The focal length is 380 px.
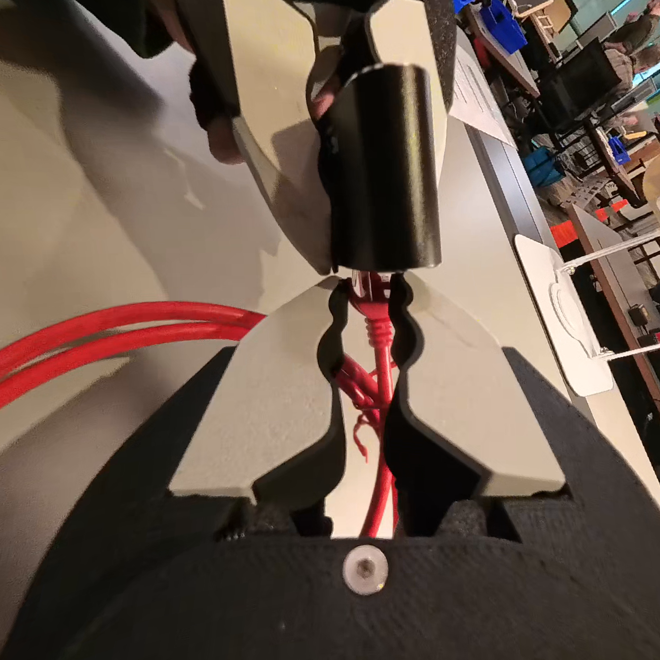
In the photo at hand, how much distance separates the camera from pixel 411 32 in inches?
5.02

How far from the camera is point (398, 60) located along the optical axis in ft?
0.415

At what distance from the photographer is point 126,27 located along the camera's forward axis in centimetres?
18.9

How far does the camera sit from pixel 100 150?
198 mm

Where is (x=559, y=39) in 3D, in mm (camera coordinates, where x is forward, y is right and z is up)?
(4167, 2877, 3582)

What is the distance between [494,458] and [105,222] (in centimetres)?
19.3

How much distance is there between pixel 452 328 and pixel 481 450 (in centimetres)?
3.7

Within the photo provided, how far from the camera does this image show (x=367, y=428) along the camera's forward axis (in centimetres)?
23.2

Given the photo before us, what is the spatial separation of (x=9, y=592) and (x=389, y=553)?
0.139 m

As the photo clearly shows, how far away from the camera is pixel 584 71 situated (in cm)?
306.0

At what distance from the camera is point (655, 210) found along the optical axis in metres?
0.445

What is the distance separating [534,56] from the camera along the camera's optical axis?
3.857 meters

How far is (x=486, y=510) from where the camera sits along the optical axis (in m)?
0.061

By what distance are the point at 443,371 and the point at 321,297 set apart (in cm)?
4.5

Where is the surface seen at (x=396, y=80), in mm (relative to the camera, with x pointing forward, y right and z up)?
(93, 18, 64)

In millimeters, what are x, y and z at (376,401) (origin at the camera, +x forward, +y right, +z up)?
(135, 18, -25)
